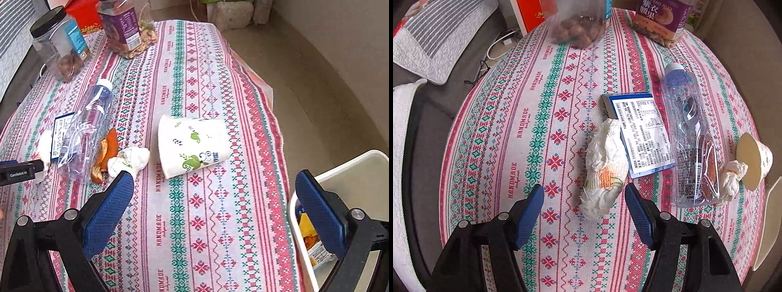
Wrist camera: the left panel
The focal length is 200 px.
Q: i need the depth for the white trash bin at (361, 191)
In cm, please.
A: 31.1
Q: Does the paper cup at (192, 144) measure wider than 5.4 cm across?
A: Yep.
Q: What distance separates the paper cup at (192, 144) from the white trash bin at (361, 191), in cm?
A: 36.2
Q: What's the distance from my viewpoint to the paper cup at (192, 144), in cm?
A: 22.8
